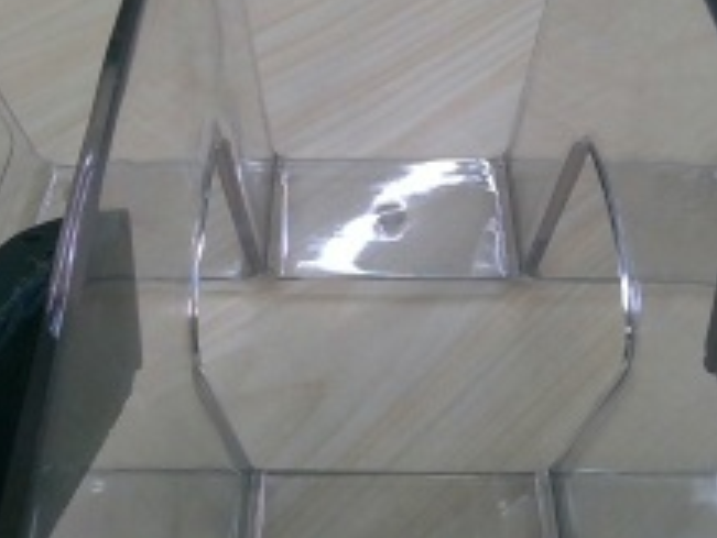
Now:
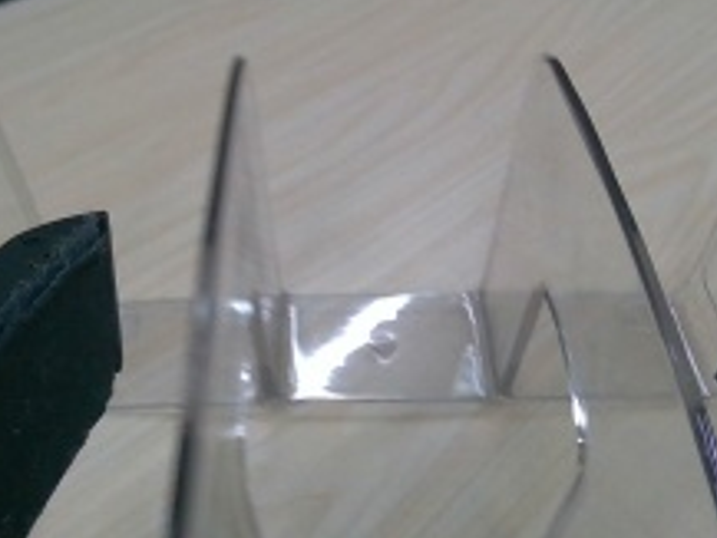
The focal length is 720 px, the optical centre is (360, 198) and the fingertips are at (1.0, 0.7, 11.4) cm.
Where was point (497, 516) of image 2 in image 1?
[515, 412]
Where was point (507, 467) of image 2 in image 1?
[529, 357]
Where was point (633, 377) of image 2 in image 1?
[688, 257]
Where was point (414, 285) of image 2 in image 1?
[429, 150]
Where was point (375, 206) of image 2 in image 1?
[386, 61]
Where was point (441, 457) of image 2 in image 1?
[454, 344]
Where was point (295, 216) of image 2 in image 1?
[294, 71]
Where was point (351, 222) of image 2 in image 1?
[358, 79]
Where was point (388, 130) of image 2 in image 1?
out of view
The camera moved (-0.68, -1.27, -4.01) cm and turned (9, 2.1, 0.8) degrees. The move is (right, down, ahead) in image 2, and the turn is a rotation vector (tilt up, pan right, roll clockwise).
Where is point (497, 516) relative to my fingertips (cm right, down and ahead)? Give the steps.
Same point in image 1: (515, 412)
Lens distortion: small, but there's too little parallax to triangulate reliably
Depth ≈ 22.5 cm
Right of the camera = (x - centre x) × depth / focal length = (497 - 360) × 22.5 / 720 = 4.3 cm
Down from the camera = (y - centre y) × depth / focal length = (516 - 198) × 22.5 / 720 = 9.9 cm
Offset = (right, down, depth) - fingertips = (4.3, 9.9, 22.5) - (1.0, 0.7, 11.4) = (3.3, 9.2, 11.1) cm
Would the fingertips close on that exact spot? no
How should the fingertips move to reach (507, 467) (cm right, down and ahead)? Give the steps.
Same point in image 1: (529, 357)
Lens distortion: small, but there's too little parallax to triangulate reliably
Depth ≈ 23.7 cm
Right of the camera = (x - centre x) × depth / focal length = (507 - 360) × 23.7 / 720 = 4.8 cm
Down from the camera = (y - centre y) × depth / focal length = (467 - 198) × 23.7 / 720 = 8.9 cm
Offset = (right, down, depth) - fingertips = (4.8, 8.9, 23.7) - (1.0, 0.7, 11.4) = (3.8, 8.2, 12.3) cm
Would the fingertips close on that exact spot? no
